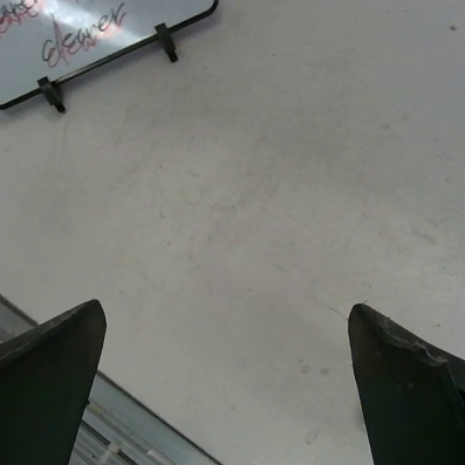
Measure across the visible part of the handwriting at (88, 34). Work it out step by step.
Actual size ≈ 8.6 cm
Opposite edges: (45, 43), (120, 29)
Size in the image = sqrt((120 - 45)^2 + (43 - 29)^2) = 76 px
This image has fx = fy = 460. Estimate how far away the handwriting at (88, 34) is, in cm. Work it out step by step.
Depth = focal length * actual size / size in the image = 460 * 8.6 / 76 = 52.1 cm
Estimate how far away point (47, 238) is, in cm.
48.3
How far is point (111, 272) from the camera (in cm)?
45.3
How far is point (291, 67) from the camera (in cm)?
49.7
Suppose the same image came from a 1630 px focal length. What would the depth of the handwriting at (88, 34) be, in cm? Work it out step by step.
Depth = focal length * actual size / size in the image = 1630 * 8.6 / 76 = 184.4 cm
